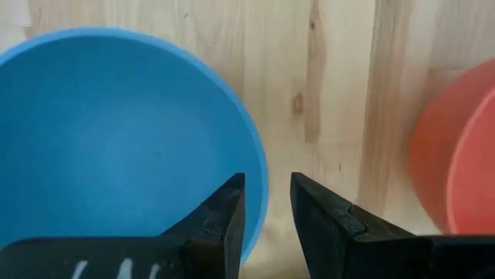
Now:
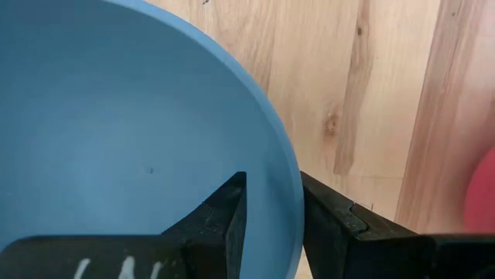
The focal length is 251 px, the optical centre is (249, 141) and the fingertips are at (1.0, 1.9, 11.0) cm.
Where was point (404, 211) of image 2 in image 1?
[367, 169]
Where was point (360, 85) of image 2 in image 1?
[318, 69]
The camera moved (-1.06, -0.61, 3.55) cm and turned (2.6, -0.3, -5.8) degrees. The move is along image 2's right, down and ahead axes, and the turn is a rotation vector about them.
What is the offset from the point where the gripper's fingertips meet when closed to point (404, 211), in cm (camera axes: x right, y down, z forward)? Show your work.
In image 1: (367, 169)
Lens distortion: small
With the camera's turn undone = (367, 169) rotated by (-2.6, 0.3, 5.8) degrees = (365, 193)
Disparity in x = 365 − 404 = -39 px
Pixels from centre = 365 − 249 = 116 px
Depth = (focal length × move right − pixels from centre × move ahead) / disparity = (251 × (-1.06) − 116 × 3.55) / (-39) = (-266.06 − 411.8) / (-39) = -677.86 / (-39) = 17.4 cm
Right of the camera ≈ 10.9 cm
Down from the camera ≈ 4.8 cm
Offset = (right, down, depth) − fingertips = (10.9, 4.8, 17.4) − (1.0, 1.9, 11.0) = (9.9, 2.9, 6.4) cm
Between the fingers? no
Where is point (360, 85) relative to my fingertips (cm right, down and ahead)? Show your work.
In image 1: (318, 69)
Lens distortion: small
With the camera's turn undone = (318, 69) rotated by (-2.6, 0.3, 5.8) degrees = (325, 88)
Disparity in x = 325 − 360 = -35 px
Pixels from centre = 325 − 249 = 76 px
Depth = (focal length × move right − pixels from centre × move ahead) / disparity = (251 × (-1.06) − 76 × 3.55) / (-35) = (-266.06 − 269.8) / (-35) = -535.86 / (-35) = 15.3 cm
Right of the camera = (x − centre x) × depth / focal length = (360 − 249) × 15.3 / 251 = 6.8 cm
Down from the camera = (y − centre y) × depth / focal length = (85 − 141) × 15.3 / 251 = -3.4 cm
Offset = (right, down, depth) − fingertips = (6.8, -3.4, 15.3) − (1.0, 1.9, 11.0) = (5.8, -5.3, 4.3) cm
Between the fingers? no
